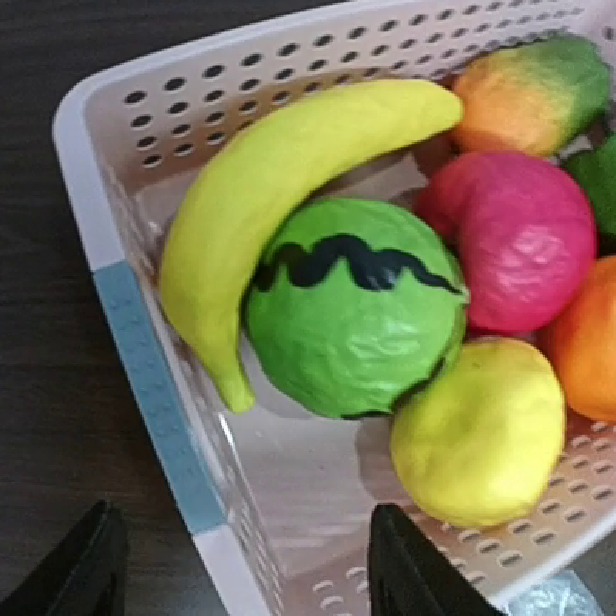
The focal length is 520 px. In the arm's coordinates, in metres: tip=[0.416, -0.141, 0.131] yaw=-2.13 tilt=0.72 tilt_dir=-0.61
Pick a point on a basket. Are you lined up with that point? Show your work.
Basket: pixel (278, 485)
Spot straight below the gripper: (238, 491)
Error right in the picture ~ 0.020 m
Error up in the picture ~ -0.008 m
Picture right, in the arm's axes = (cos(yaw), sin(yaw)) = (cos(-2.13), sin(-2.13)) = (-0.531, -0.848)
Picture up, in the arm's axes = (-sin(yaw), cos(yaw)) = (0.848, -0.531)
Move = error right * picture right + error up * picture up = 0.020 * (-0.531, -0.848) + (-0.008) * (0.848, -0.531) = (-0.017, -0.013) m
Target = tip + move = (0.416, -0.141) + (-0.017, -0.013) = (0.399, -0.154) m
Distance to move = sqrt((-0.017)**2 + (-0.013)**2) = 0.021 m
Lined up (within 0.02 m)? 0.021 >= 0.02, so no
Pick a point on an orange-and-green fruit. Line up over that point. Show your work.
Orange-and-green fruit: pixel (531, 98)
Spot straight below the gripper: (238, 491)
Error right in the picture ~ 0.132 m
Error up in the picture ~ 0.156 m
Picture right, in the arm's axes = (cos(yaw), sin(yaw)) = (cos(-2.13), sin(-2.13)) = (-0.531, -0.848)
Picture up, in the arm's axes = (-sin(yaw), cos(yaw)) = (0.848, -0.531)
Move = error right * picture right + error up * picture up = 0.132 * (-0.531, -0.848) + 0.156 * (0.848, -0.531) = (0.062, -0.195) m
Target = tip + move = (0.416, -0.141) + (0.062, -0.195) = (0.478, -0.336) m
Distance to move = sqrt(0.062**2 + (-0.195)**2) = 0.205 m
Already lined up (within 0.02 m)? 0.205 >= 0.02, so no
